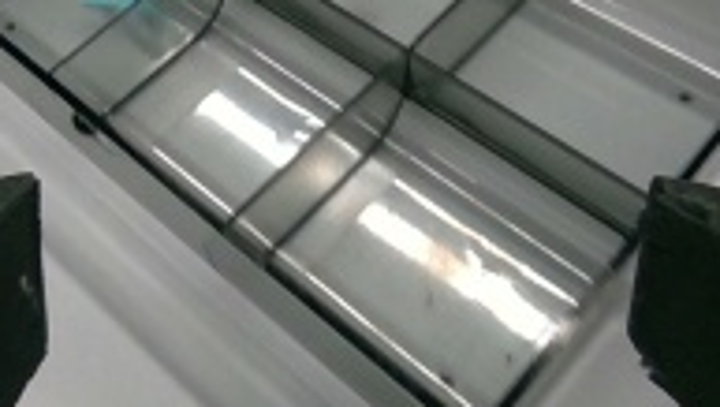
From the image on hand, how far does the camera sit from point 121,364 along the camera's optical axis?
170 millimetres

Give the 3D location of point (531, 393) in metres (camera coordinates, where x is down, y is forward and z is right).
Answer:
(0.037, 0.165, 0.033)

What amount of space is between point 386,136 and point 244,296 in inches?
1.99

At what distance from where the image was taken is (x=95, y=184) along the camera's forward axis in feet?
0.632

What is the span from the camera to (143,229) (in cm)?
18.6

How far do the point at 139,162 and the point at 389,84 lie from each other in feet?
0.202

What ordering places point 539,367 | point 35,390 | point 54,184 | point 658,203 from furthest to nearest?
point 54,184
point 35,390
point 539,367
point 658,203

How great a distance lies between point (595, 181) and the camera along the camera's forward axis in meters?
0.166

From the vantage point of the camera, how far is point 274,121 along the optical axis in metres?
0.198

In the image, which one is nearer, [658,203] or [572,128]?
[658,203]

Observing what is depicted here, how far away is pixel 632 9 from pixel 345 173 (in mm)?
86

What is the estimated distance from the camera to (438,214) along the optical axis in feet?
0.604

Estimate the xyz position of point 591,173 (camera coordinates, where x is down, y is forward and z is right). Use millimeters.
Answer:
(-6, 164, 45)

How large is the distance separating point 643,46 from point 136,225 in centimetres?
13.0

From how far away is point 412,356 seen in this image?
0.554ft

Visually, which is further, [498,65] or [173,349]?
[498,65]

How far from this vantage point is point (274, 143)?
19.5 cm

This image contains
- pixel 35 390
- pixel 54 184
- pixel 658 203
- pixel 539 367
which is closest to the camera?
pixel 658 203

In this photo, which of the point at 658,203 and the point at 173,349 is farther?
the point at 173,349

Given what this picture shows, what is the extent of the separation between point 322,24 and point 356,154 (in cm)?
3.3

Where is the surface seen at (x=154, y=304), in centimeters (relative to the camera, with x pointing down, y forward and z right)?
(2.2, 17.7, -4.6)

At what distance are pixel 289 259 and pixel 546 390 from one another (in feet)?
0.194

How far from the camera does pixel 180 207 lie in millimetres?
144
